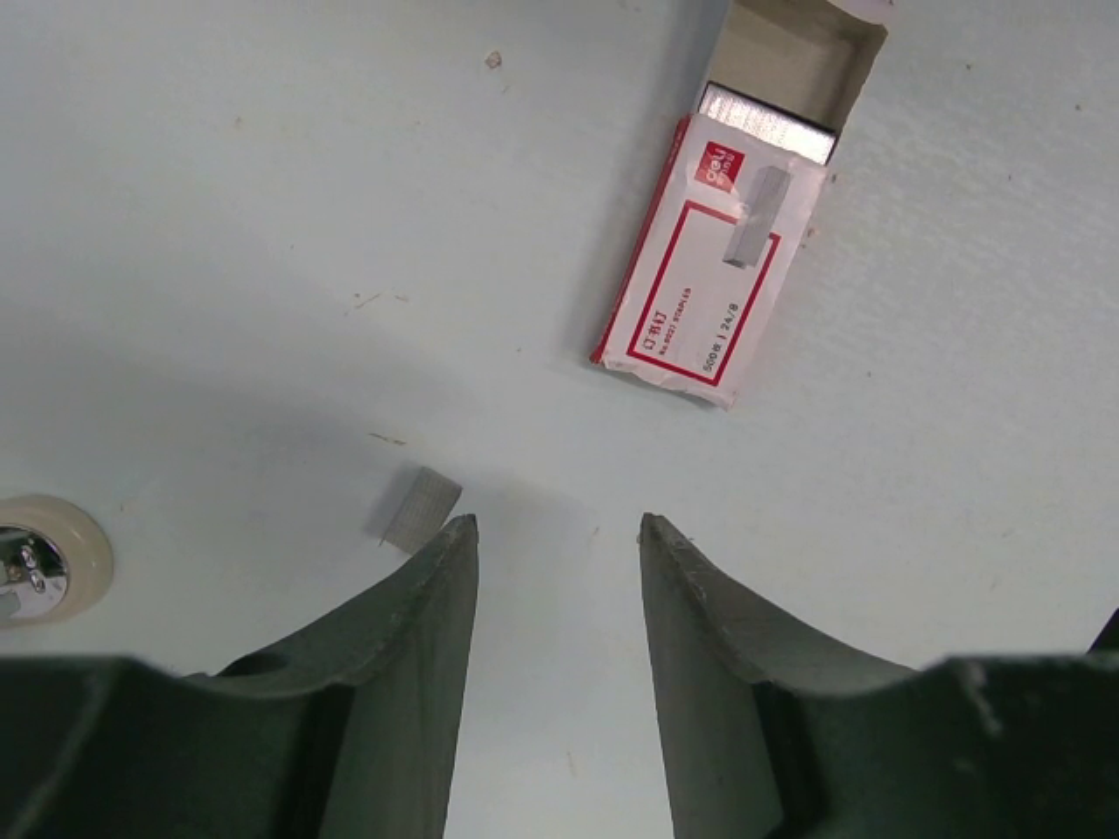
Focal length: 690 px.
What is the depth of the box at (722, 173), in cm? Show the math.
Real size ≈ 3.8 cm
Endpoints: (669, 152), (812, 210)
Apparent size = √((812 - 669)² + (210 - 152)²) = 154 px
Depth = focal length × real size / apparent size = 690 × 3.8 / 154 = 17.0 cm
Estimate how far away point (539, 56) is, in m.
0.17
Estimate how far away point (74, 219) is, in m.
0.17
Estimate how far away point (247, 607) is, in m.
0.20
